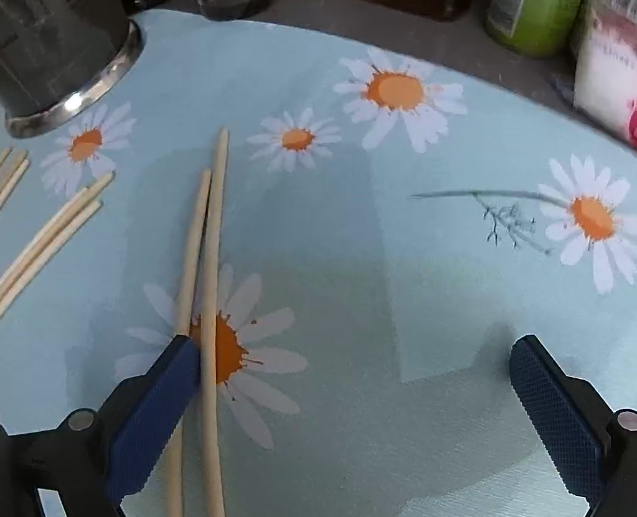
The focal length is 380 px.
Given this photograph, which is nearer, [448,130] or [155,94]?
[448,130]

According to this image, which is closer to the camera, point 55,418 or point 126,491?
point 126,491

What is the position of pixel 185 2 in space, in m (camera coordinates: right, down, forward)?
(-0.103, -0.185, 0.225)

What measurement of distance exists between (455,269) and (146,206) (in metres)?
0.122

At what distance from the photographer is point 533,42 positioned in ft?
0.540

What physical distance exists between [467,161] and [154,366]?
0.135 m

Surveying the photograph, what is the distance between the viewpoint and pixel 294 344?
0.120m

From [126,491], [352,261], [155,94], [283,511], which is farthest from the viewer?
[155,94]

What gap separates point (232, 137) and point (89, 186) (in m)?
0.073

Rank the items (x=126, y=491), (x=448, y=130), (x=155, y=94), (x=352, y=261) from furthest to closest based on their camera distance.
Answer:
(x=155, y=94)
(x=448, y=130)
(x=352, y=261)
(x=126, y=491)

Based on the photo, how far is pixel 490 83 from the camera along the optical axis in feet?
0.541

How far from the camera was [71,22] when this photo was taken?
145 mm

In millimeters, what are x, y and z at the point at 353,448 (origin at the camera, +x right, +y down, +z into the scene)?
(10, 57, 104)

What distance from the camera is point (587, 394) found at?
7.1 centimetres

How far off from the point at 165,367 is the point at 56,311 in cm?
7.5

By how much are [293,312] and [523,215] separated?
93 millimetres

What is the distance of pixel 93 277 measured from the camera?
5.31 inches

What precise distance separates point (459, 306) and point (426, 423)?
40mm

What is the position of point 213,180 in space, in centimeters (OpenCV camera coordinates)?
(-4.2, -3.1, 14.8)

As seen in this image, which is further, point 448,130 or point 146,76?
point 146,76

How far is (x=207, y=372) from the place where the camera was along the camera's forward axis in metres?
0.116

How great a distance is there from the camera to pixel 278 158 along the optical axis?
5.96 inches

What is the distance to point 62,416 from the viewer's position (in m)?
0.112
